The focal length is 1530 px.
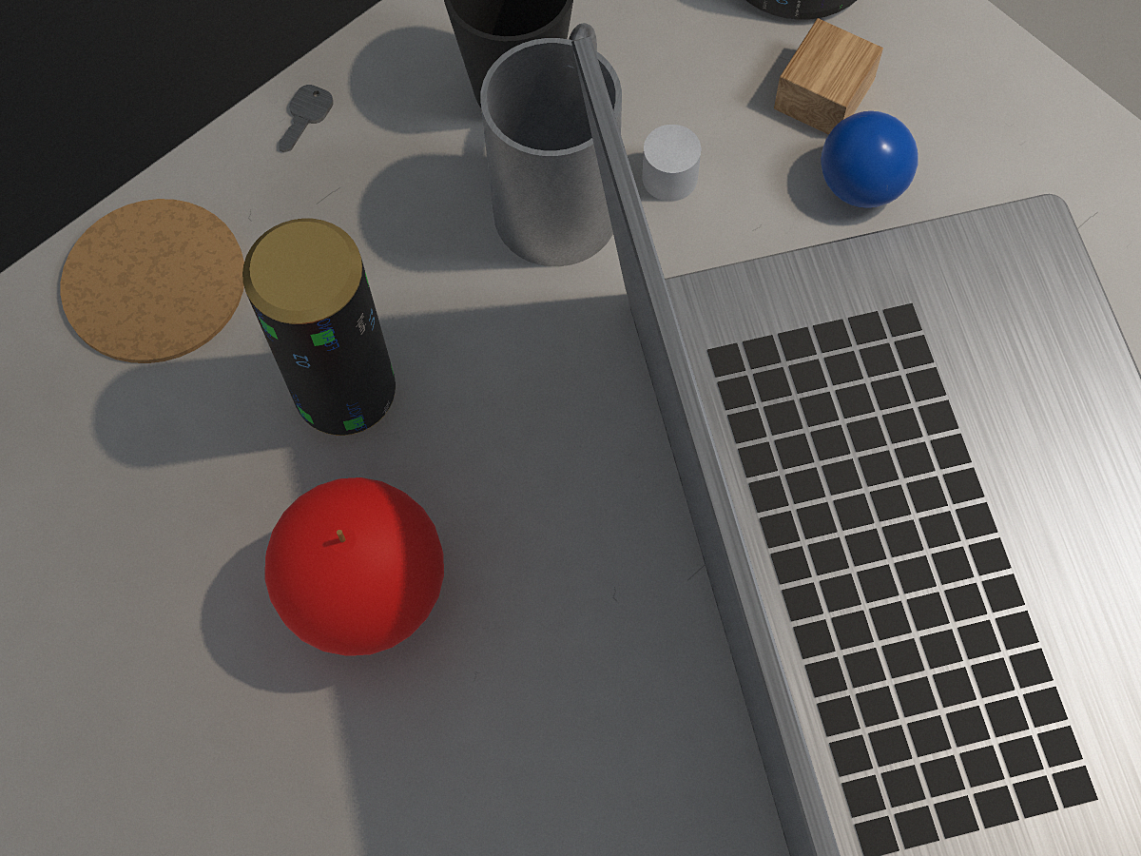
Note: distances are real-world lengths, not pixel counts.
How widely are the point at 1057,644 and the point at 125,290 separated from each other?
0.510 m

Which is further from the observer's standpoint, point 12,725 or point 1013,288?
point 1013,288

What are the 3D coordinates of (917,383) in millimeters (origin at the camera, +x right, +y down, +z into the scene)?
(177, -23, 783)

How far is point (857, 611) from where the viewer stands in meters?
0.737

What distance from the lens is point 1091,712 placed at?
71.6 cm

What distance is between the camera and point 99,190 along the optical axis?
1344mm

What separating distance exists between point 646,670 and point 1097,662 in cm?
21.3

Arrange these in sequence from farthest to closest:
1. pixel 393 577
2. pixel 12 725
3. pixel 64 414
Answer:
pixel 64 414 > pixel 12 725 > pixel 393 577

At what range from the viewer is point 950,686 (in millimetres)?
721

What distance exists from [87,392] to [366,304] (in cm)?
19.4

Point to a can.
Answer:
(320, 324)

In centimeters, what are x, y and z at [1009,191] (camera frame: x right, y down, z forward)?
(24.1, -13.0, 84.2)

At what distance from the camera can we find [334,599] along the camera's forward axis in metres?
0.683

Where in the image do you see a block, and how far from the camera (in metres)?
[827,76], 0.836 metres

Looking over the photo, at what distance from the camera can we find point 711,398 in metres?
0.782

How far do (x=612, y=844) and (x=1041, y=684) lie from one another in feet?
0.705

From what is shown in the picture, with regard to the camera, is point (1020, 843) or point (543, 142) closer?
point (1020, 843)

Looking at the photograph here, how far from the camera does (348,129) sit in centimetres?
86.4

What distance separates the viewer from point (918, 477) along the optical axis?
2.506 ft
